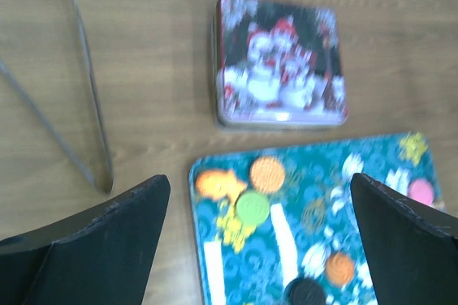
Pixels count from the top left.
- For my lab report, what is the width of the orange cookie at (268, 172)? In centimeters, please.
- Around 4.6 centimeters, I'd say.
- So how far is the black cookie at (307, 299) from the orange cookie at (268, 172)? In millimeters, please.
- Best guess: 164 millimeters.
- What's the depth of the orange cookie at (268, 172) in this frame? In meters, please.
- Roughly 0.414 meters from the viewpoint.
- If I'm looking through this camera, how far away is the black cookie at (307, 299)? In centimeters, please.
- It's roughly 38.8 centimeters from the lens.
